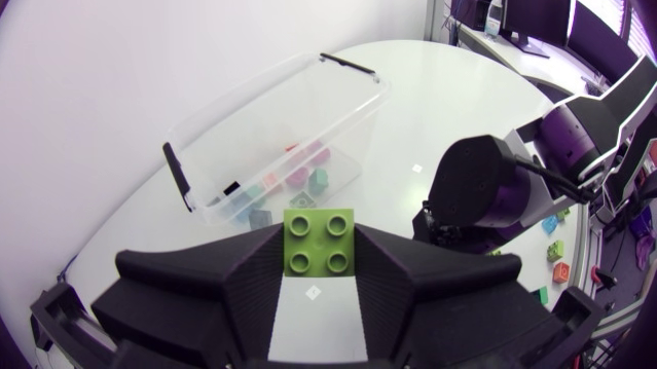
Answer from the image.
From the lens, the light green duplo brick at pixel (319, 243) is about 10.1cm away.
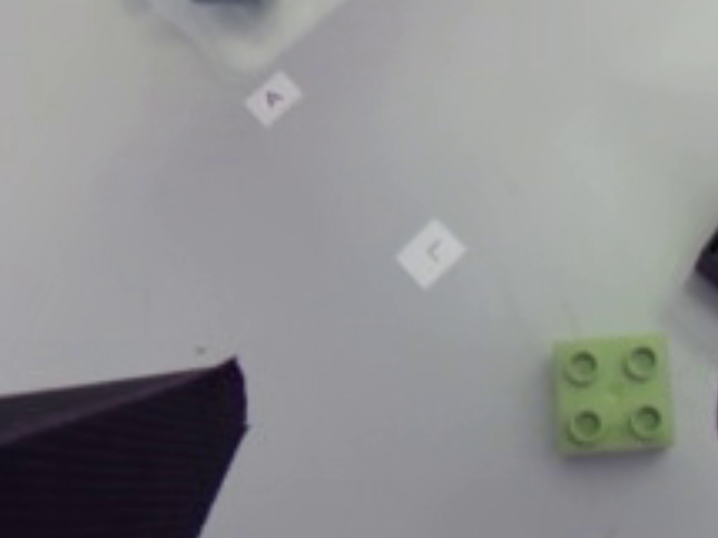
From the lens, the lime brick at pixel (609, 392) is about 19.4cm away.
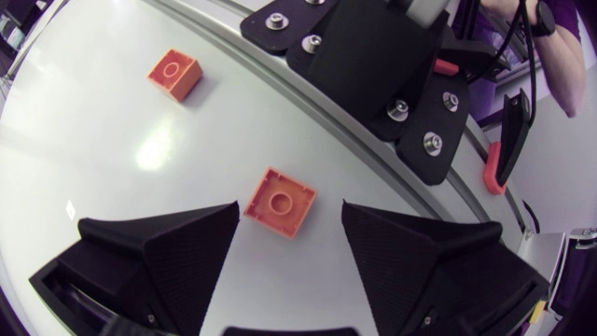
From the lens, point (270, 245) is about 13.1cm away.
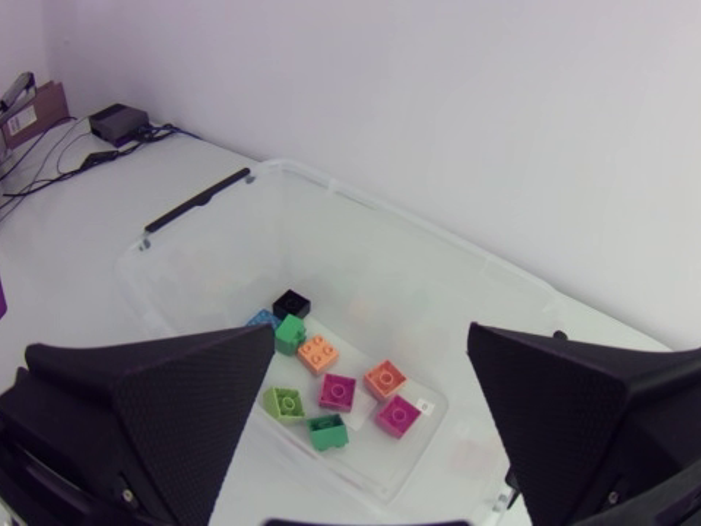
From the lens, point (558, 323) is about 18.4cm away.
